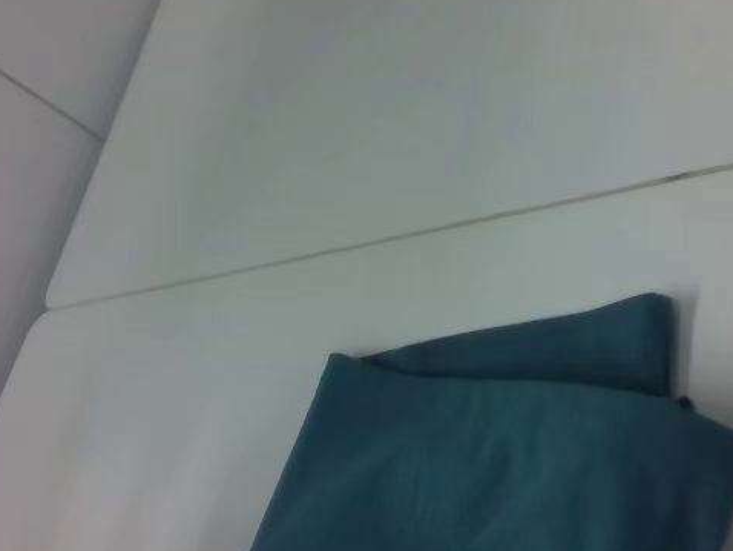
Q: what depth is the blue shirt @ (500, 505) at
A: Roughly 452 mm.
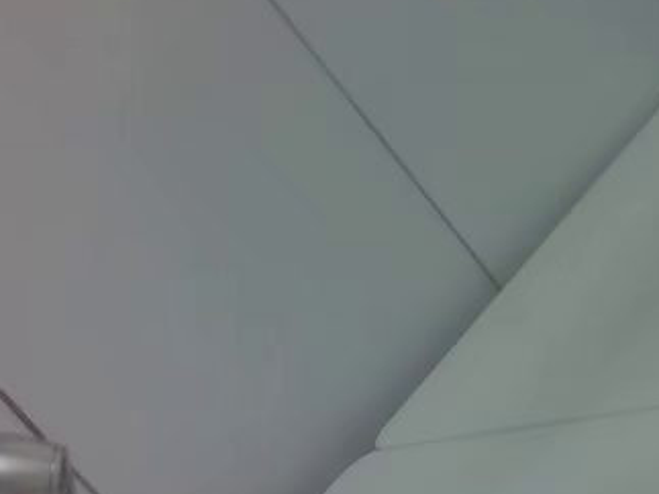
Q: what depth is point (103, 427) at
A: Roughly 981 mm.
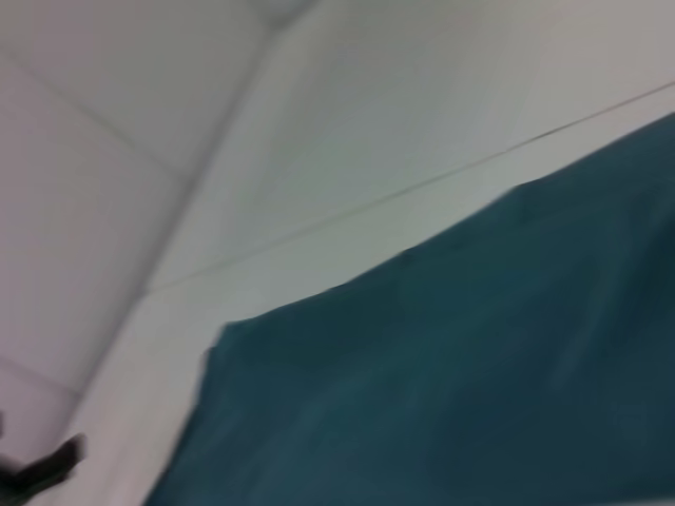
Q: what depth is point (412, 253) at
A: Roughly 518 mm.
